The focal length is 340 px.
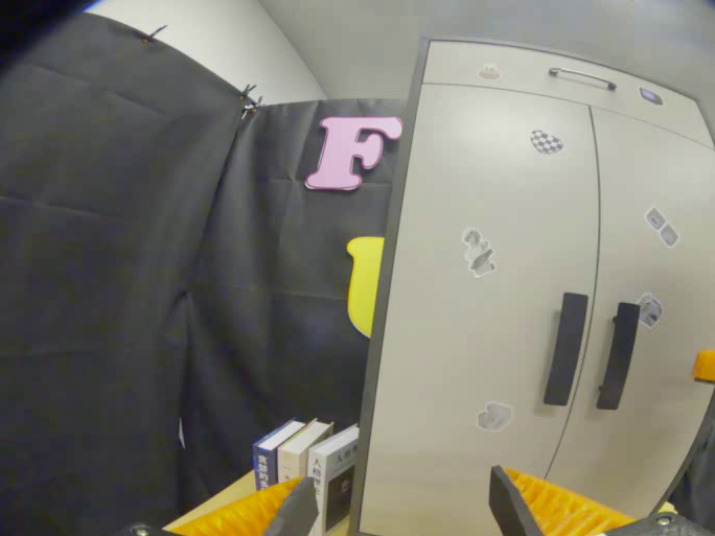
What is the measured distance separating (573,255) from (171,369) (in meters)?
1.14

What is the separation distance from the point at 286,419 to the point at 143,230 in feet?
2.80

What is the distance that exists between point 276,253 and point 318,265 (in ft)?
0.52

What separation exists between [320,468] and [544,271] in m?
0.56

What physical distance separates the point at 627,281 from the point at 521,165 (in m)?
0.25

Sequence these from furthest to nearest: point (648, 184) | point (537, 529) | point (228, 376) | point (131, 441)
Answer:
point (228, 376)
point (131, 441)
point (648, 184)
point (537, 529)

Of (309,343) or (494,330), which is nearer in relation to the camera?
(494,330)

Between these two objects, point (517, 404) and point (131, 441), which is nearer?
point (517, 404)

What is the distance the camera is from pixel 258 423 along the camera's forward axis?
1035mm

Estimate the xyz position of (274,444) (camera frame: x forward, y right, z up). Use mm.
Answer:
(540, -170, -372)

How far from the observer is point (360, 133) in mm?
1146

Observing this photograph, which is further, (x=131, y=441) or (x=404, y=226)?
(x=131, y=441)

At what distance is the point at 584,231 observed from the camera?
1.279 feet

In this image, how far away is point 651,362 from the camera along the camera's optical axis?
0.33 meters

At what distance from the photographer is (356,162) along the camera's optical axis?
1.13 metres

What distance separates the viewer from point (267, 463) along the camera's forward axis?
0.52m

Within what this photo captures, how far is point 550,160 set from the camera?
416 millimetres

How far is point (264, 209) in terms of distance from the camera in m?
1.15

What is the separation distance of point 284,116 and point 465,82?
0.96 meters

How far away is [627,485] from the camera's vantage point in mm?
303

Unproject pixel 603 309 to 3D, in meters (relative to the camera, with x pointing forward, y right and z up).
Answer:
(0.368, 0.338, -0.055)

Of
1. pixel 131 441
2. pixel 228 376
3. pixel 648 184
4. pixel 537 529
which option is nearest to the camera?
pixel 537 529

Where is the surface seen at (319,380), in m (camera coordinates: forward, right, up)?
(1.027, -0.132, -0.413)
